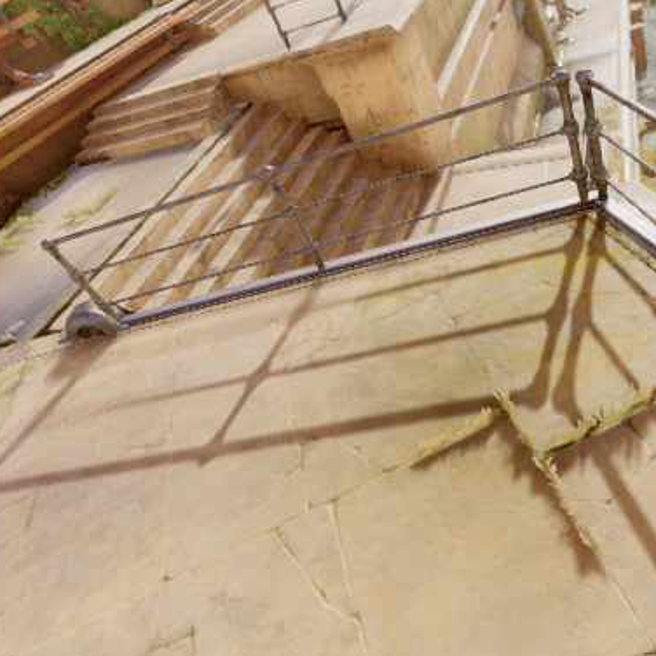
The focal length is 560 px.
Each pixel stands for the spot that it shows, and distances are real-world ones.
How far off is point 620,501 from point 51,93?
10192mm

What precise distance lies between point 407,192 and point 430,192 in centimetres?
38

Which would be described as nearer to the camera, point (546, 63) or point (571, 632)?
point (571, 632)

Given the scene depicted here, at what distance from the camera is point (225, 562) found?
314 centimetres

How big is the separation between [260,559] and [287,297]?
202 cm

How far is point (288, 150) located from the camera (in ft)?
26.5

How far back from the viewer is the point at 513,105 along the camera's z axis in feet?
44.3

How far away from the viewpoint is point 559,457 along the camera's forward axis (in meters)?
2.70

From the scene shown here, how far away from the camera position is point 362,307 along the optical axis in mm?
4035

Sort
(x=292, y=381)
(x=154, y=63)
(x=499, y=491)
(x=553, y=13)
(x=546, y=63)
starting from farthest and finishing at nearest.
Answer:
(x=553, y=13), (x=546, y=63), (x=154, y=63), (x=292, y=381), (x=499, y=491)

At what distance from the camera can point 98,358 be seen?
5059 mm

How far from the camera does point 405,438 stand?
315 cm

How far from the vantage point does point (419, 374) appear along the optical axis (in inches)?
134

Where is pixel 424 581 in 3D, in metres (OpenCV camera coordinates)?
(0.44, 1.09, 2.62)

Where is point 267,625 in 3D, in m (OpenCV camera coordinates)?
(-0.26, 1.33, 2.82)

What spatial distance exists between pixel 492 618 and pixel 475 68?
11267 millimetres

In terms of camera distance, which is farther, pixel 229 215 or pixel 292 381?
pixel 229 215

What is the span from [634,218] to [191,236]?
508cm

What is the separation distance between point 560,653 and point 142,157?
8.52 metres

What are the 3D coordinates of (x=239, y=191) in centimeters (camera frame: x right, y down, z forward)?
(-118, -189, 746)

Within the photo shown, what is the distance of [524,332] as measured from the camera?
327 cm

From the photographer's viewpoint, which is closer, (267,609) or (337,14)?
(267,609)

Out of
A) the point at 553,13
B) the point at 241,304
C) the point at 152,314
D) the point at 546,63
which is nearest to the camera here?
the point at 241,304
